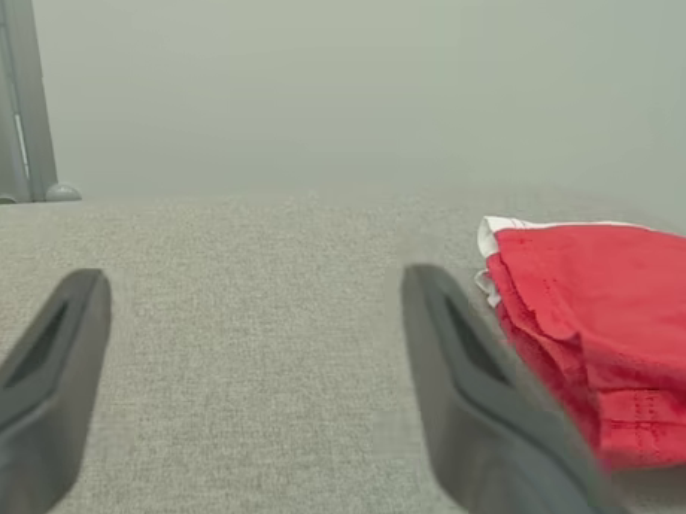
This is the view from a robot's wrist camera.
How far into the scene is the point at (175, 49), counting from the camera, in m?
0.681 meters
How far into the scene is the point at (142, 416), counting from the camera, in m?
0.278 meters
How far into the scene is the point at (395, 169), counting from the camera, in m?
0.780 meters
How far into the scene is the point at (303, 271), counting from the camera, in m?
0.383 meters
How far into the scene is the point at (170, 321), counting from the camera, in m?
0.333 meters
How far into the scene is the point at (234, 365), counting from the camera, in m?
0.311 meters
